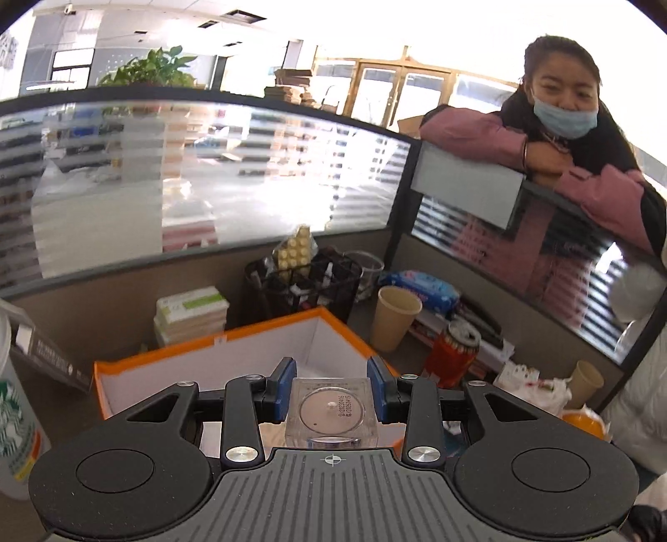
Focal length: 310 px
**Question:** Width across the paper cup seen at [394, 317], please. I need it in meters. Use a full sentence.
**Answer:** In reality, the paper cup seen at [394, 317] is 0.061 meters wide.

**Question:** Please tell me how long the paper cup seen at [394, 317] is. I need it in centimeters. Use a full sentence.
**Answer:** Judging from the image, the paper cup seen at [394, 317] is about 11.2 centimeters long.

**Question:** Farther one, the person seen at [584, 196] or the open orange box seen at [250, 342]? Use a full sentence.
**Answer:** Of the person seen at [584, 196] and the open orange box seen at [250, 342], the one farther from the camera is the person.

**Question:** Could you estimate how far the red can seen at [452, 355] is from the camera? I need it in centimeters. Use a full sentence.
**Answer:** The camera is separated from the red can seen at [452, 355] by 40.2 centimeters.

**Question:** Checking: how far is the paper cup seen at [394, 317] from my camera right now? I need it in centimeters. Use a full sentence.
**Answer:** The estimated depth of the paper cup seen at [394, 317] from the camera is 47.8 centimeters.

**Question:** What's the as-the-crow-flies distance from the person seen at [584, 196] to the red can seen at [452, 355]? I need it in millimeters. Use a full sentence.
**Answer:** The segment joining the person seen at [584, 196] and the red can seen at [452, 355] has a length of 374 millimeters.

